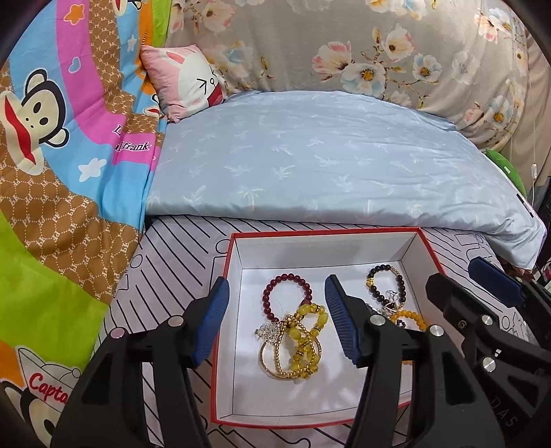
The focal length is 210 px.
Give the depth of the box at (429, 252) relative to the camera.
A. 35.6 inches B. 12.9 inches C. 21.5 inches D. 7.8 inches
D. 7.8 inches

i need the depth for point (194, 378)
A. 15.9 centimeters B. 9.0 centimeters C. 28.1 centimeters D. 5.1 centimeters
A. 15.9 centimeters

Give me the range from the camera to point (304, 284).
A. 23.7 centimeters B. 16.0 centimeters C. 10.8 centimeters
A. 23.7 centimeters

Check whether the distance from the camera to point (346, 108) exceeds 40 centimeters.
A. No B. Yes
B. Yes

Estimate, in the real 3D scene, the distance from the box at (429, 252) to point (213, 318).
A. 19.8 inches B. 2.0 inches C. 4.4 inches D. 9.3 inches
D. 9.3 inches

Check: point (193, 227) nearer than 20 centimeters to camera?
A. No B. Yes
A. No

